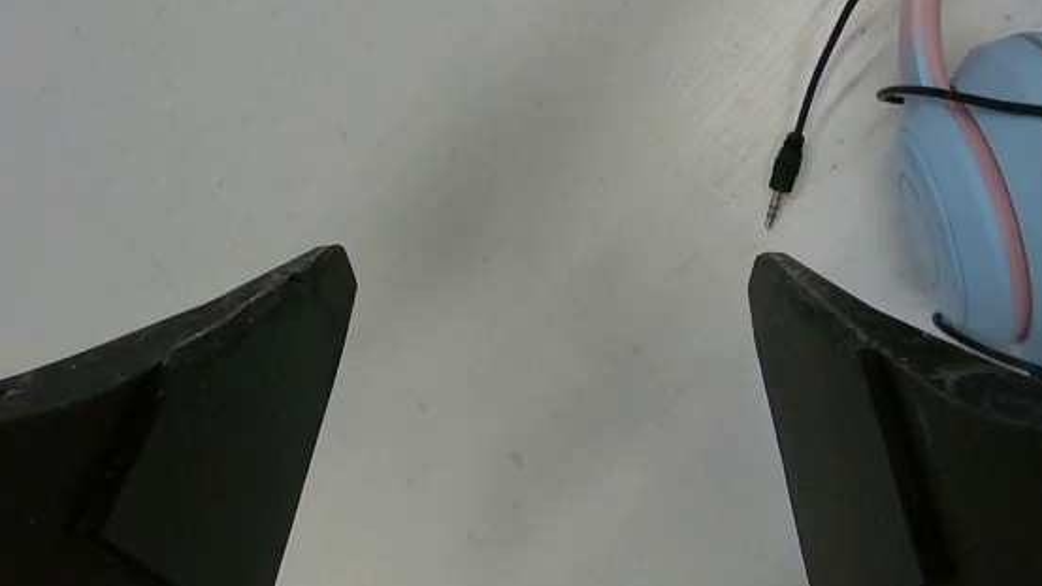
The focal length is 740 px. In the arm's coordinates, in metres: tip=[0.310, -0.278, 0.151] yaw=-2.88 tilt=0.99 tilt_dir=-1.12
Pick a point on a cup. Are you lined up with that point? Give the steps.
Cup: pixel (1041, 196)
Going straight down, the gripper lands at: (661, 254)
Offset right in the image ≈ 0.105 m
Offset up in the image ≈ 0.015 m
Image right, in the arm's axes = (cos(yaw), sin(yaw)) = (cos(-2.88), sin(-2.88)) = (-0.966, -0.259)
Image up, in the arm's axes = (-sin(yaw), cos(yaw)) = (0.259, -0.966)
Move = offset right × image right + offset up × image up = 0.105 × (-0.966, -0.259) + 0.015 × (0.259, -0.966) = (-0.098, -0.042) m
New position = tip + move = (0.310, -0.278) + (-0.098, -0.042) = (0.212, -0.320) m
Distance to move = √((-0.098)² + (-0.042)²) = 0.107 m
Lined up (within 0.02 m)? 0.107 ≥ 0.02, so no
